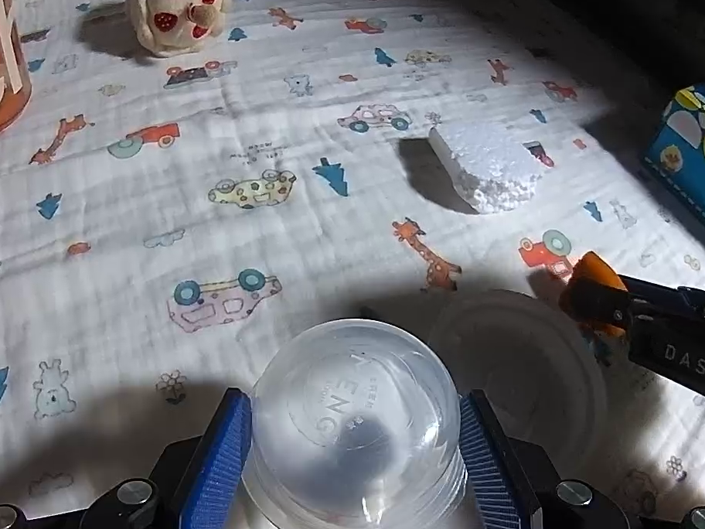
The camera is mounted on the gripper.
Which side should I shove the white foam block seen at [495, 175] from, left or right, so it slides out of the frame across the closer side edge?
left
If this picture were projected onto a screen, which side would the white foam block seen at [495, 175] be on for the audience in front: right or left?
right
